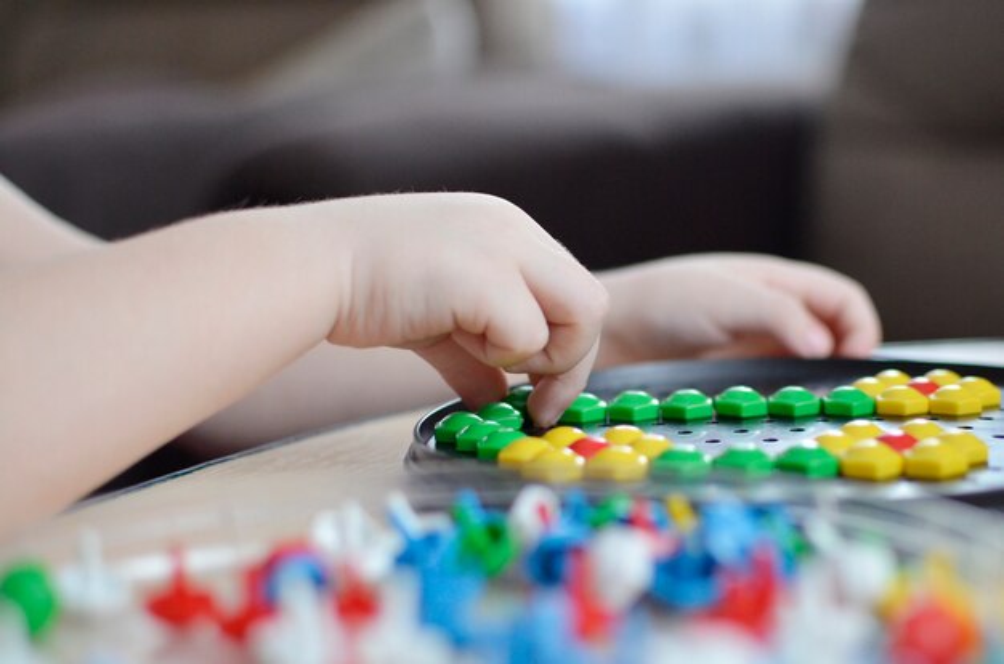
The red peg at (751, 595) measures 0.5 in across.
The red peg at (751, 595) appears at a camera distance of 20.6 in.
